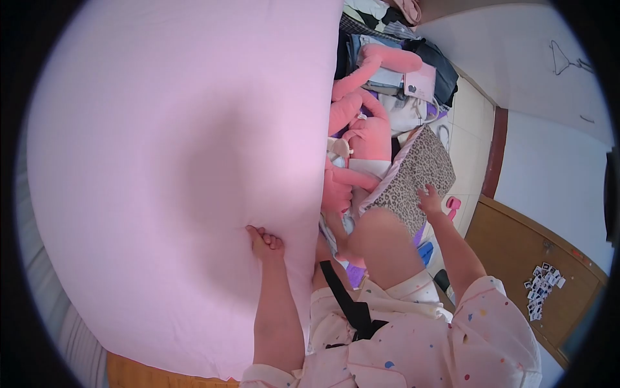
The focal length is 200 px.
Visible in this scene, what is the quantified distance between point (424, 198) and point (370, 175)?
0.446 meters

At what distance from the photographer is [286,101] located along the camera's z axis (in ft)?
1.295

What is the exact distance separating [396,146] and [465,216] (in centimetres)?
179.6

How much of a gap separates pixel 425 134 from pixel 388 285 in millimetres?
845

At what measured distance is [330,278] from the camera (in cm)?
47.1

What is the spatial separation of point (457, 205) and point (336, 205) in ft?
4.676

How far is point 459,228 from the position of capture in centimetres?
208.5

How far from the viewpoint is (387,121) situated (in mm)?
880

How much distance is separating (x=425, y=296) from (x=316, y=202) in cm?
39.1

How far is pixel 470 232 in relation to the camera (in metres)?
2.156

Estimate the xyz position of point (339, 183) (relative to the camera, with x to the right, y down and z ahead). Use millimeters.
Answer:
(104, -62, 973)

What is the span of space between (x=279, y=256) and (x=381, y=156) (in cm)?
68.1

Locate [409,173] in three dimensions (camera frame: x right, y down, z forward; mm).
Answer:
(463, -114, 928)

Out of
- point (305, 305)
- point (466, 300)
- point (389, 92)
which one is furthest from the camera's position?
point (389, 92)

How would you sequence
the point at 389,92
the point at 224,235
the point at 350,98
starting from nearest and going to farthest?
the point at 224,235, the point at 350,98, the point at 389,92

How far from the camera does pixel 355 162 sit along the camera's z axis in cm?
96.5

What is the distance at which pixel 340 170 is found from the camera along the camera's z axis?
97.0 cm

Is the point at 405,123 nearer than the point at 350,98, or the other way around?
the point at 350,98

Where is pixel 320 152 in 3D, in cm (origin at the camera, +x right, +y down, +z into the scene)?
(0.4, -10.9, 49.2)

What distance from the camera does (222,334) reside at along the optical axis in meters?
0.592

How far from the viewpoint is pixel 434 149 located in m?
0.915

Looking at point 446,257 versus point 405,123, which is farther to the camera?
point 405,123

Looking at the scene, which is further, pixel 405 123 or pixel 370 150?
pixel 405 123
